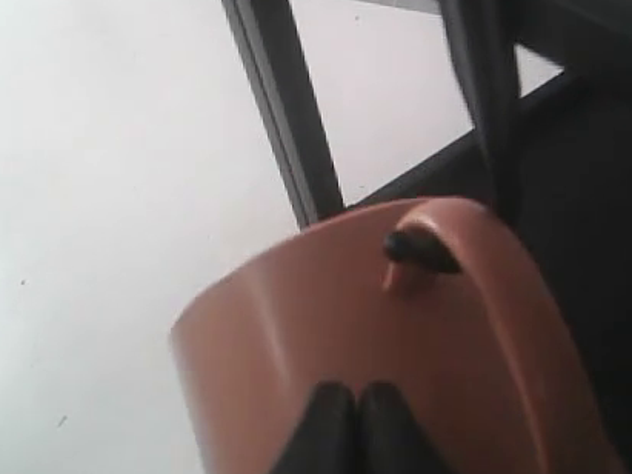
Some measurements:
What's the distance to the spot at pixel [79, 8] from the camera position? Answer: roughly 84.8 cm
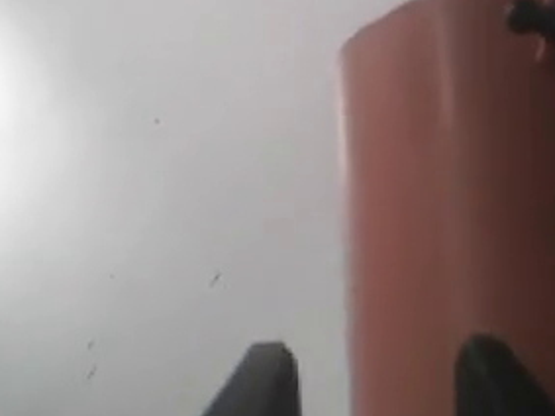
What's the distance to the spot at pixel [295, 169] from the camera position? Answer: roughly 53.4 cm
